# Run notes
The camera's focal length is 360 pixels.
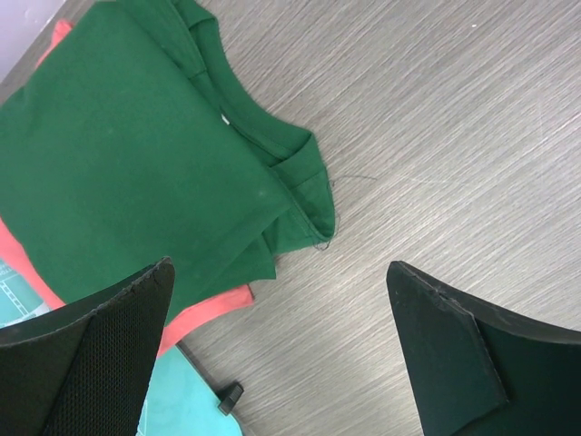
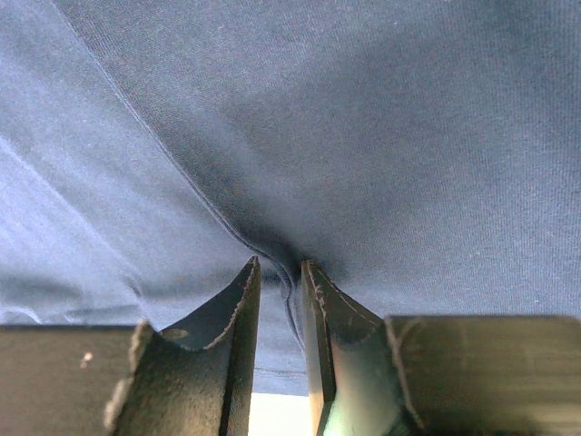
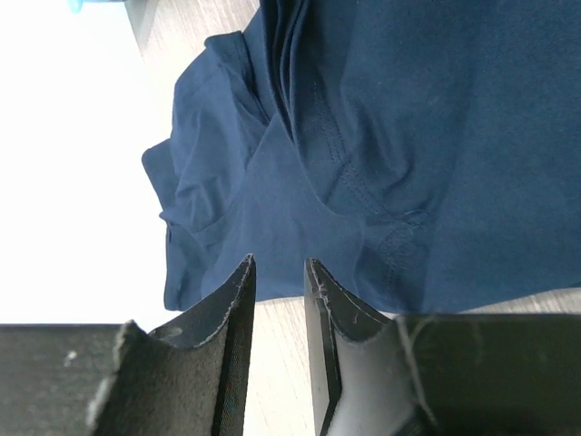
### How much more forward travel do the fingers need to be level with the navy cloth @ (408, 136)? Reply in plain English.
2 in forward.

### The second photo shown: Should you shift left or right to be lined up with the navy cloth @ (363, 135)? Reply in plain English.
right

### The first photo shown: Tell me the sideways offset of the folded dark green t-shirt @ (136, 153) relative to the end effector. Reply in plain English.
5 in left or so.

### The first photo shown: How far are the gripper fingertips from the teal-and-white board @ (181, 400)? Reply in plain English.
Something like 10 in.

